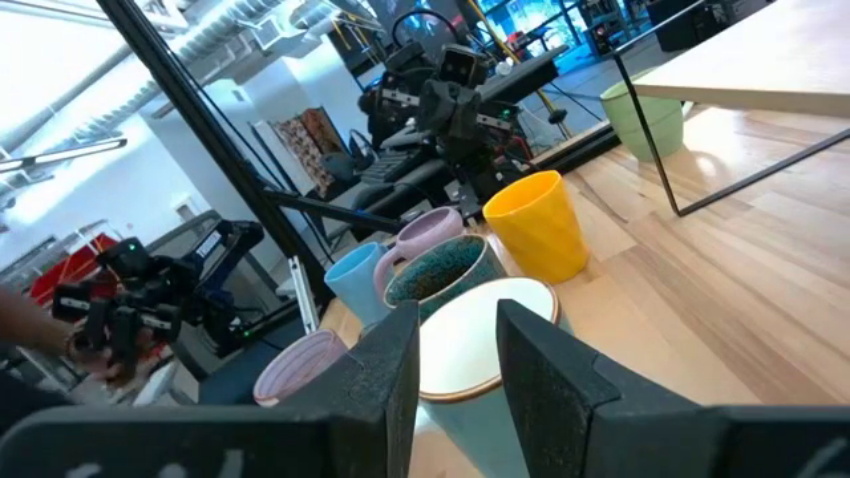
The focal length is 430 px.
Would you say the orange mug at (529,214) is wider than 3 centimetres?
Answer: Yes.
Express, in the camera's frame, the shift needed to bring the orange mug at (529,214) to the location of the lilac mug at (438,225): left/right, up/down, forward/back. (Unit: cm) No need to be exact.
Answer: left: 9, down: 1 and forward: 7
